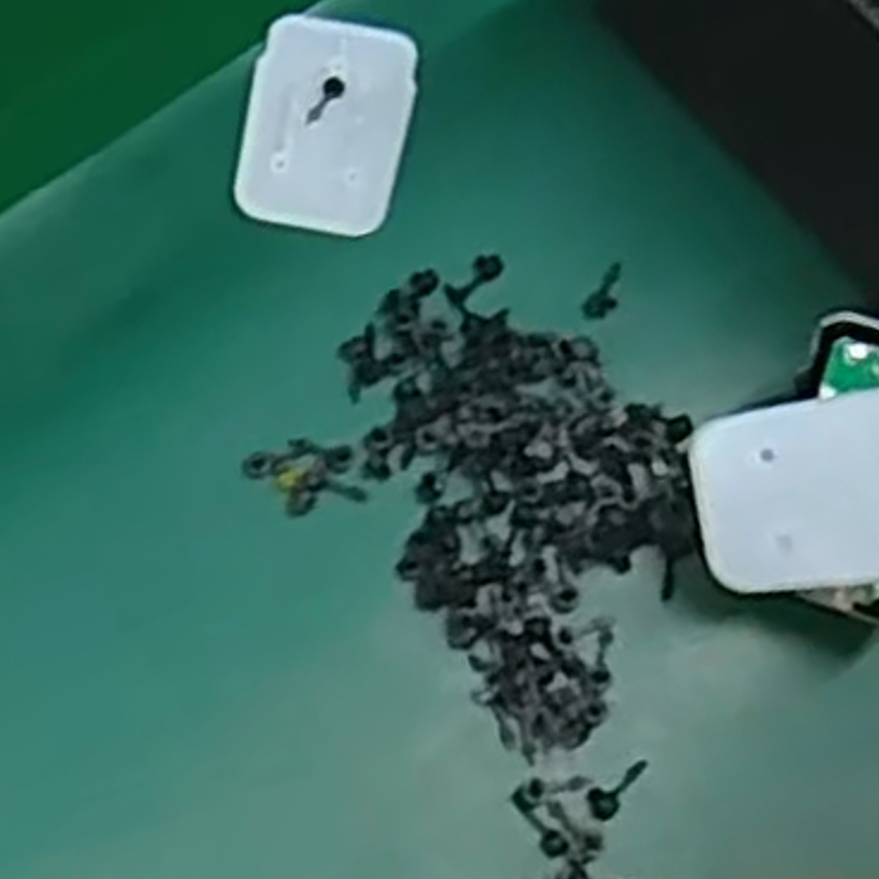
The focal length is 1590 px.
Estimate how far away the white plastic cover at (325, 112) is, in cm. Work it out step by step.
Opposite edges: (346, 21), (306, 231)
Real span ≈ 6.1 cm
Apparent span = sqrt((346 - 306)^2 + (231 - 21)^2) = 214 px
Distance from the camera = focal length * real span / apparent span = 1590 * 6.1 / 214 = 45.3 cm
